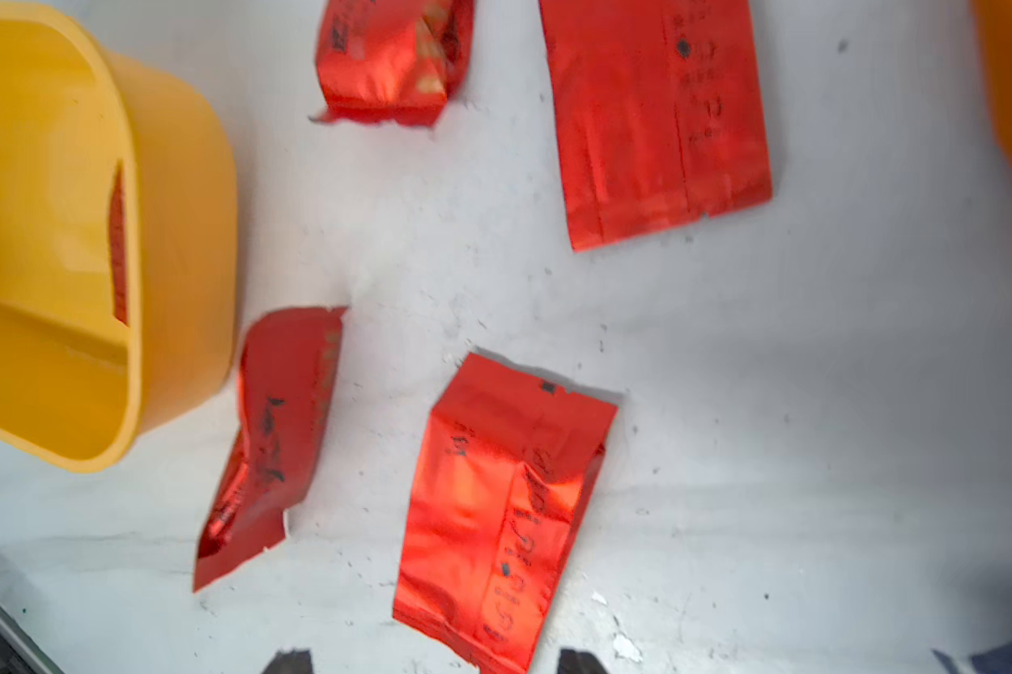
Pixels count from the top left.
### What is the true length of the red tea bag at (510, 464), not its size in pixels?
Around 9.6 centimetres, longest side.

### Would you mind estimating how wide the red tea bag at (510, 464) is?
Around 5.5 centimetres, I'd say.

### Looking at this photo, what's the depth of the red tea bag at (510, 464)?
Roughly 17.0 centimetres from the viewpoint.

